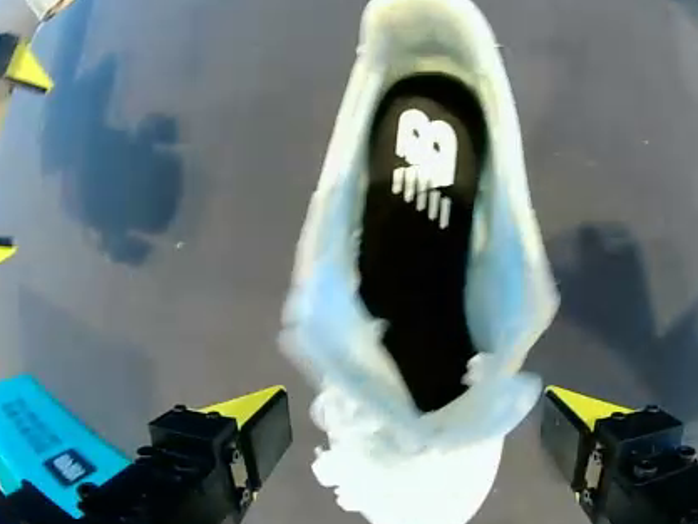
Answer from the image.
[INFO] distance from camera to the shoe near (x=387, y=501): 0.165 m.
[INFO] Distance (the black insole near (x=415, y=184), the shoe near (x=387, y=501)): 0.174 m.
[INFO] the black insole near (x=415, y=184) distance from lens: 0.174 m.
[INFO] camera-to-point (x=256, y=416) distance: 0.086 m.
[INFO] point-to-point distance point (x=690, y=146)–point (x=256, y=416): 0.306 m.
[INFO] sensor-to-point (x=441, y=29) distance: 0.103 m.
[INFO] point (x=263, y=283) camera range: 0.240 m.
